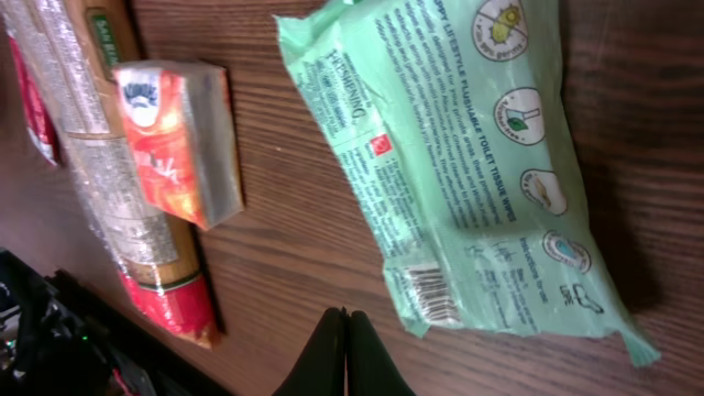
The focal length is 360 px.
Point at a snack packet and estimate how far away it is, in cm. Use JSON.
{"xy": [174, 97], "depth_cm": 14.5}
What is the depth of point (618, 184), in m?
0.097
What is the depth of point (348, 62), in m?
0.098
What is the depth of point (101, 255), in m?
0.358
